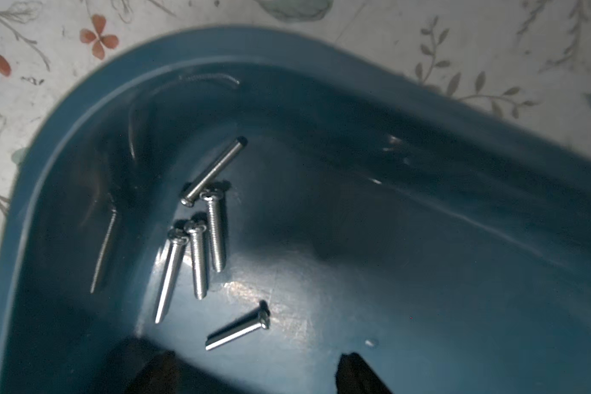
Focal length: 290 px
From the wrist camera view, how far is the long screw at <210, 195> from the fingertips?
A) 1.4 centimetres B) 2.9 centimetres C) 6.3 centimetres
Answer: C
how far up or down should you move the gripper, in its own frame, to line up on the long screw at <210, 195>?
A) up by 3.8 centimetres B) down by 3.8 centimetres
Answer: A
